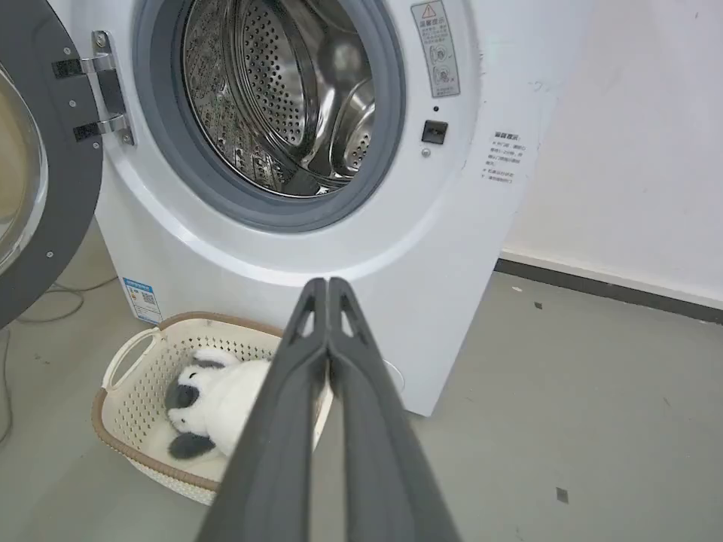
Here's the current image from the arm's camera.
Operator: Tell me which of the white basket seen at x=130, y=369 and the washing machine seen at x=443, y=248 is more distant from the lens.
Robot: the white basket
Operator: For pixel x=474, y=226 and the white wall seen at x=669, y=150, which is farther from the camera?
Robot: the white wall seen at x=669, y=150
Operator: From the camera's viewpoint, is pixel x=520, y=179 closer in than pixel x=547, y=315? True or false?
Robot: true
Operator: From where the camera stands, is pixel x=114, y=432 or pixel x=581, y=19 closer?
Robot: pixel x=581, y=19
Operator: Looking at this photo, what's the depth of pixel x=657, y=158? Report lengths in millimeters.
Robot: approximately 772 mm
Operator: Based on this photo, what's the distance between pixel x=474, y=226 and the washing machine seen at x=443, y=248? Report lengths in millimeters.
Robot: approximately 43 mm
Operator: What's the range from the camera to pixel x=388, y=77? Report lengths in millimeters.
Robot: approximately 358 mm
